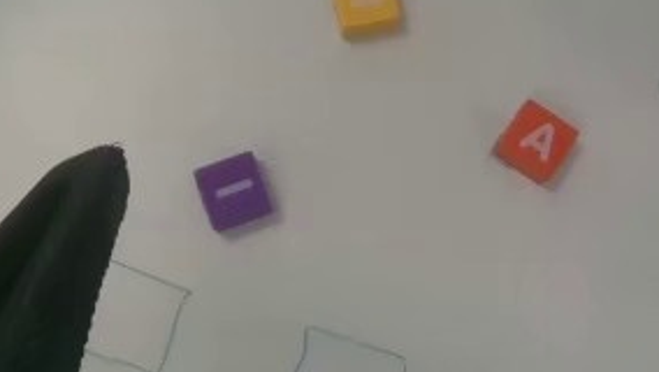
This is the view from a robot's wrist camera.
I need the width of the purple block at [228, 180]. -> 3cm
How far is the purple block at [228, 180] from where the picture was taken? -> 36cm
